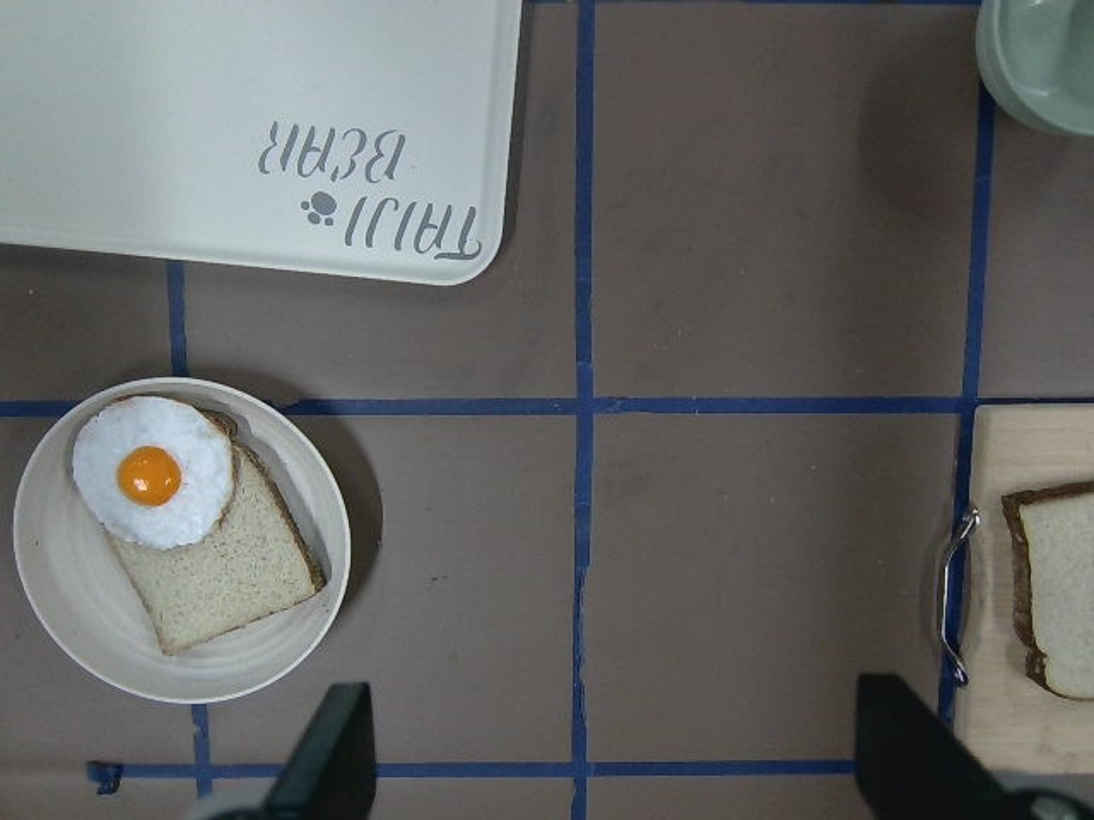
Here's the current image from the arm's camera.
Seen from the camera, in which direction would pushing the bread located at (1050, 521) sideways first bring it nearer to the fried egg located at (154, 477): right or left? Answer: left
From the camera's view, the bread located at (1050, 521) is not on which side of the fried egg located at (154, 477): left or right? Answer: left
